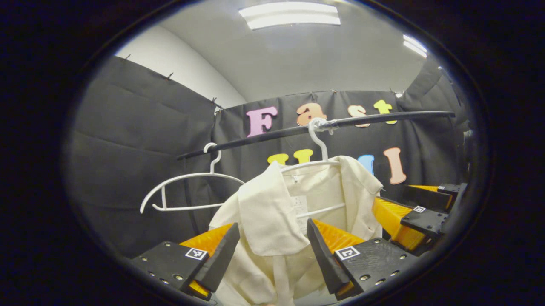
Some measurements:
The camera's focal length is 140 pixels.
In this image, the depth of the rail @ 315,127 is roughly 0.8 feet.
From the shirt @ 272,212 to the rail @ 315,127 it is 0.6 feet.
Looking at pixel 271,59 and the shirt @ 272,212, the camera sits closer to the shirt @ 272,212.
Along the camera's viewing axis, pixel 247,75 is 8.2 feet out.
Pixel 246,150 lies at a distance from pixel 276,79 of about 7.9 feet.
